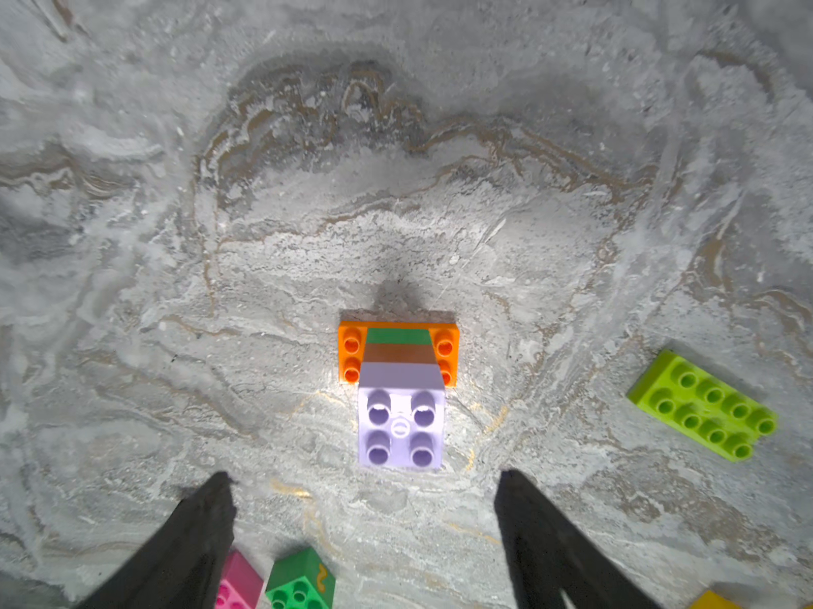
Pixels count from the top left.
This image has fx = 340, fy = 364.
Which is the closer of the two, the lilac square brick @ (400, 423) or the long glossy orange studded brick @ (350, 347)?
lilac square brick
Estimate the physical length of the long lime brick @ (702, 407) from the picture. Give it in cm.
6.7
